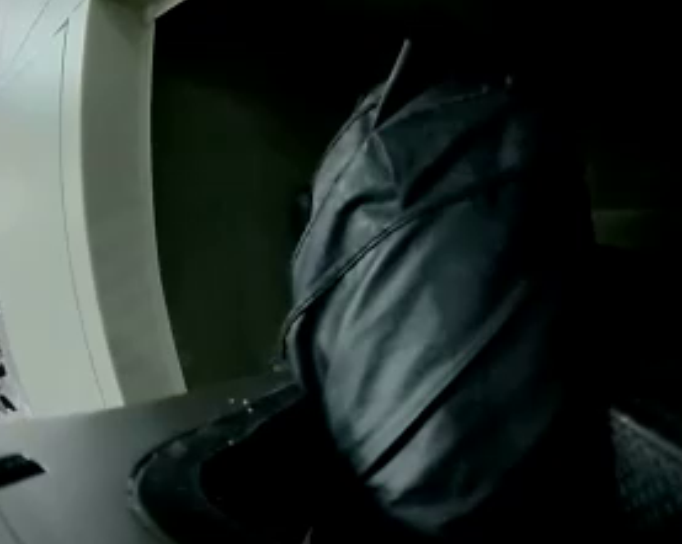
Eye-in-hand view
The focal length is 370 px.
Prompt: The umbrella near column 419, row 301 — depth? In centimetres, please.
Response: That's 7.1 cm.

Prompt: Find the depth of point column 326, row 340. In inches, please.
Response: Somewhere near 3.3 in.

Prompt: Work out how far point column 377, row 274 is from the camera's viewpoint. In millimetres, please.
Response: Maybe 75 mm.

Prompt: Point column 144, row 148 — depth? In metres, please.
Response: 0.132 m.

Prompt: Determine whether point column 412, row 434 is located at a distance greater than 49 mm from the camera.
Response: yes

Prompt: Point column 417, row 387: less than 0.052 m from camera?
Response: no

